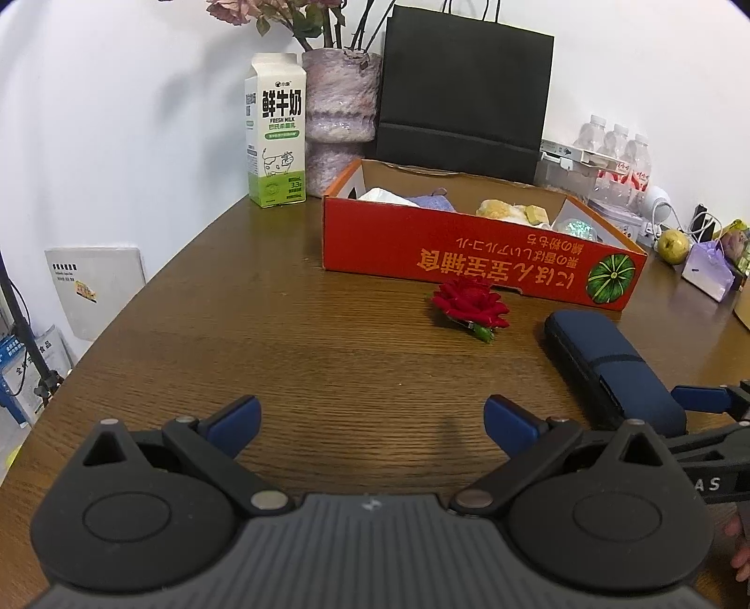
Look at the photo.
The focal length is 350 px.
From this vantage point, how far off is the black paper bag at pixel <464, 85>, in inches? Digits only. 16.4
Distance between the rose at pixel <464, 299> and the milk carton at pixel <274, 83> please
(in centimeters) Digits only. 37.7
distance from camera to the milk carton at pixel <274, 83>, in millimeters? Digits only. 377
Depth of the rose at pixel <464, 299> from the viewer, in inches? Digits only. 9.5
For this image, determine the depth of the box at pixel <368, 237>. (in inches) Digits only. 11.5
